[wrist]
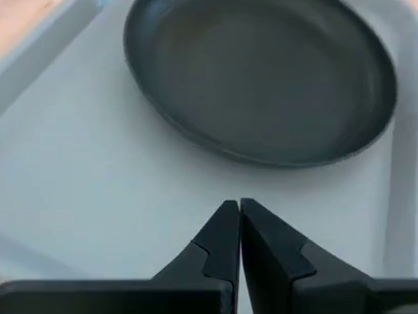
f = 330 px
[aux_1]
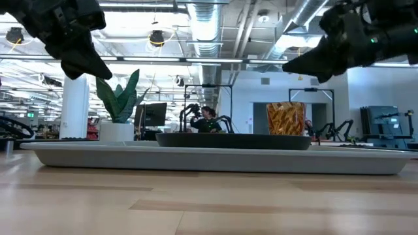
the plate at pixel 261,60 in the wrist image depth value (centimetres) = 33.4
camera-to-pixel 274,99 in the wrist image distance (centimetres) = 31.1
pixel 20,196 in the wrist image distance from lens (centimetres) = 23.7
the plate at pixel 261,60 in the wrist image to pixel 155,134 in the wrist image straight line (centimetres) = 13.5
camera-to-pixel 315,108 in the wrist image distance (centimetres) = 31.3
